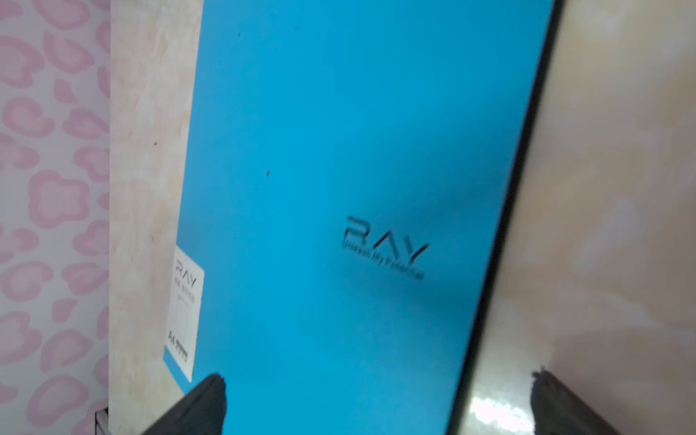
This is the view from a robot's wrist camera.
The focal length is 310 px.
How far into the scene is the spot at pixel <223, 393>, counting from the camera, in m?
That's 0.098 meters.
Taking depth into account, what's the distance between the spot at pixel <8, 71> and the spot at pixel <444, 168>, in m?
Close to 0.733 meters.
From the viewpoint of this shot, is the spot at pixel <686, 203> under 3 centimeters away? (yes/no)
No
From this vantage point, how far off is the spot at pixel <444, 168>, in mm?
The depth is 112 millimeters.
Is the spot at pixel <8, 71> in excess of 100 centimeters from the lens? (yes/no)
No
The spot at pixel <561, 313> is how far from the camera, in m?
Depth: 0.090 meters.
